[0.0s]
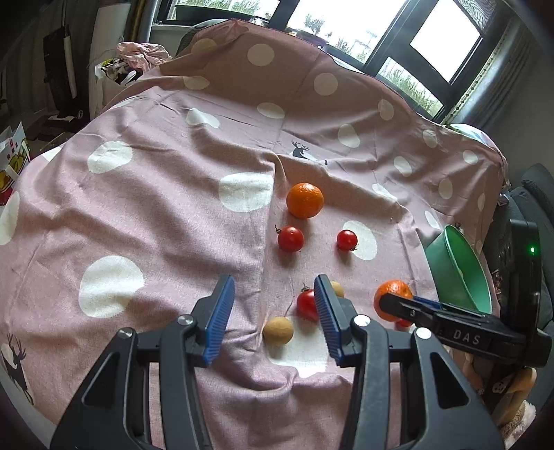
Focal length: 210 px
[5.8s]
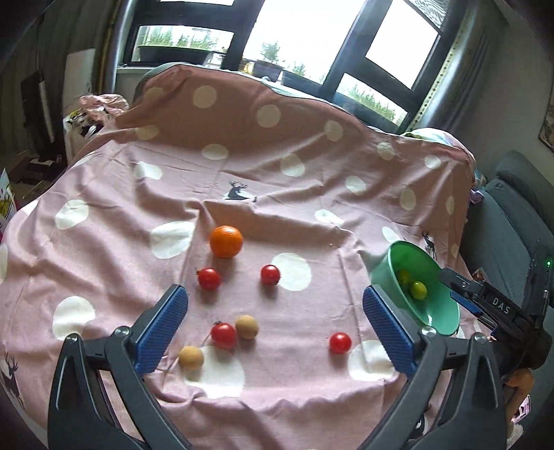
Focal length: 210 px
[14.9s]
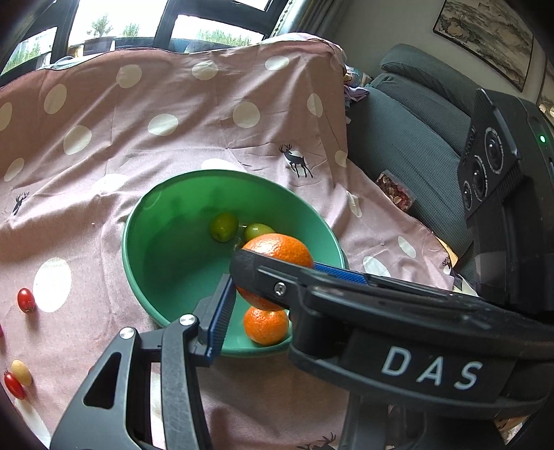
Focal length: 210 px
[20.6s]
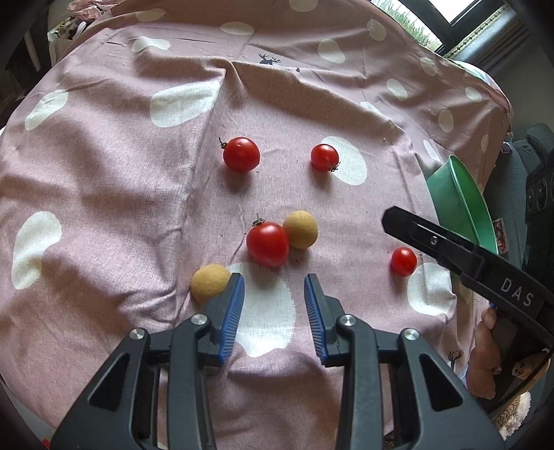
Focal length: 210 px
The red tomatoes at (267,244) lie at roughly 13.4 centimetres from the camera.
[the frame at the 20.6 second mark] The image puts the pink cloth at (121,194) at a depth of 10.8 centimetres.
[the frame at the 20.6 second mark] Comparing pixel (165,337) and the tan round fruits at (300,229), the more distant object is the tan round fruits at (300,229).
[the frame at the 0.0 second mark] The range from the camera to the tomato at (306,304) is 18.8 centimetres.
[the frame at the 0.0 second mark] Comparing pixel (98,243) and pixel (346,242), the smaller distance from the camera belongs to pixel (98,243).
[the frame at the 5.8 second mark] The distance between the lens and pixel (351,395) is 16.9 centimetres.
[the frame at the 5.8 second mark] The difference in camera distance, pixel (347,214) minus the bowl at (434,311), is 17.5 centimetres.
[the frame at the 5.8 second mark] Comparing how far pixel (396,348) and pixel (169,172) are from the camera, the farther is pixel (169,172).
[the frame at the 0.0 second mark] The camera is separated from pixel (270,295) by 20.2 centimetres.
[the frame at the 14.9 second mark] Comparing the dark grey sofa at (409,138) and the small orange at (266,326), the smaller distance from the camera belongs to the small orange.
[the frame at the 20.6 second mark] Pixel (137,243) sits 10.3 centimetres from the camera.
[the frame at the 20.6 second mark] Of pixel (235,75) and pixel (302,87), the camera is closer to pixel (235,75).
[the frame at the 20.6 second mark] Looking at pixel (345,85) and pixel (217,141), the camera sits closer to pixel (217,141).
